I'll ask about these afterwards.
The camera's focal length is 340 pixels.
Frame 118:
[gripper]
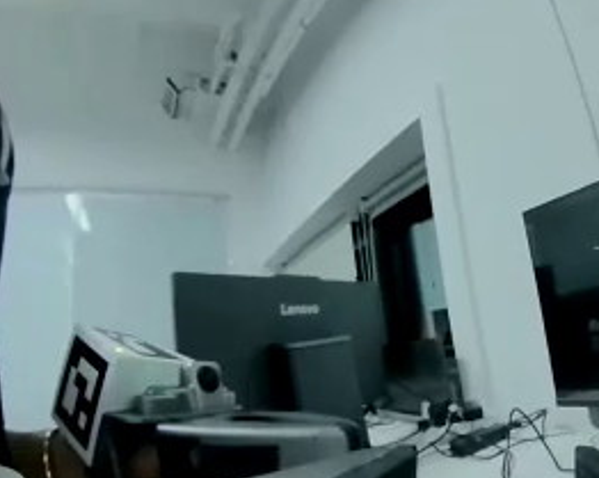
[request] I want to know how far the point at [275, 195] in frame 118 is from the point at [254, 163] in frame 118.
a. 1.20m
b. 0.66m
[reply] b. 0.66m
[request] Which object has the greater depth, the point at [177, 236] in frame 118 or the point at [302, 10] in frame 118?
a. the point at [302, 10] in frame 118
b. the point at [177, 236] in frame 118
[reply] b. the point at [177, 236] in frame 118
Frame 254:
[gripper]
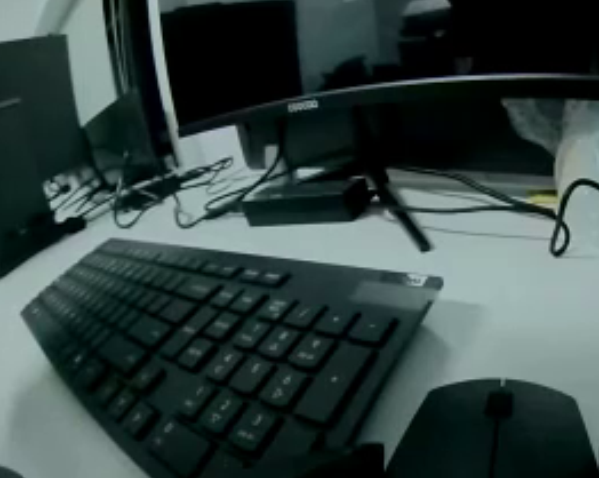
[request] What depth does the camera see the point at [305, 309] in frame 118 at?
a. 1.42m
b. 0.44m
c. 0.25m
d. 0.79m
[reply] d. 0.79m
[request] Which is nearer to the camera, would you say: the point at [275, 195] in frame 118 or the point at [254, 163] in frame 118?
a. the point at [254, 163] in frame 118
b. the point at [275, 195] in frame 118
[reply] b. the point at [275, 195] in frame 118
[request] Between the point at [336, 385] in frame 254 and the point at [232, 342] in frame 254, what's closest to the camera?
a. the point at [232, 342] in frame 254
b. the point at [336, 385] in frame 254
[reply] b. the point at [336, 385] in frame 254
